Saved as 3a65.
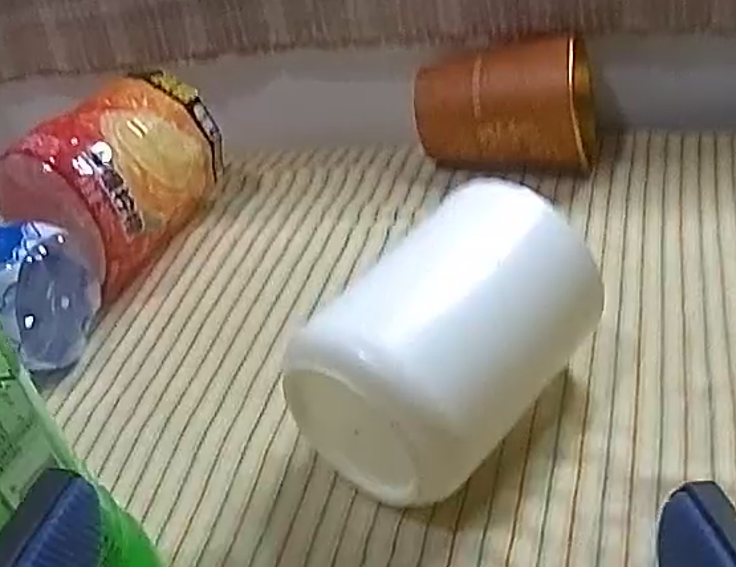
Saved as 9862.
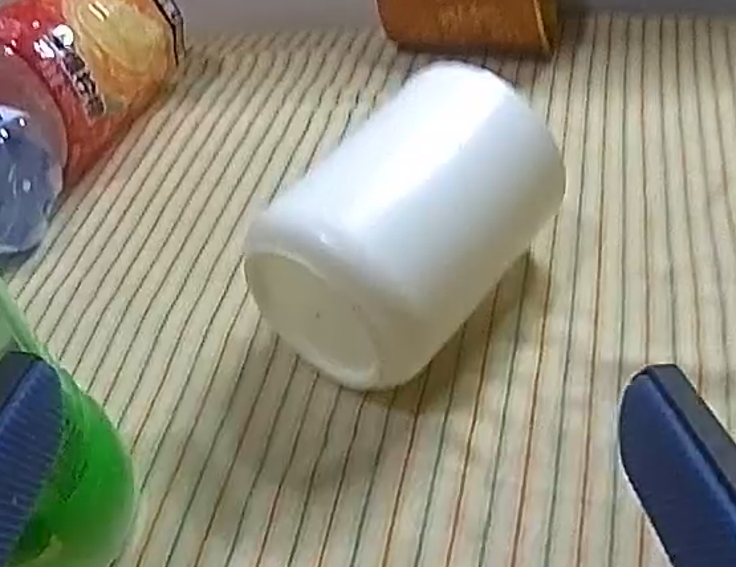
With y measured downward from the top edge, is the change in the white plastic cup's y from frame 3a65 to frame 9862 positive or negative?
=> Negative.
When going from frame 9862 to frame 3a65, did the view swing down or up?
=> Up.
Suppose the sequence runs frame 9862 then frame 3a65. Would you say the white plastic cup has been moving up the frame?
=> No.
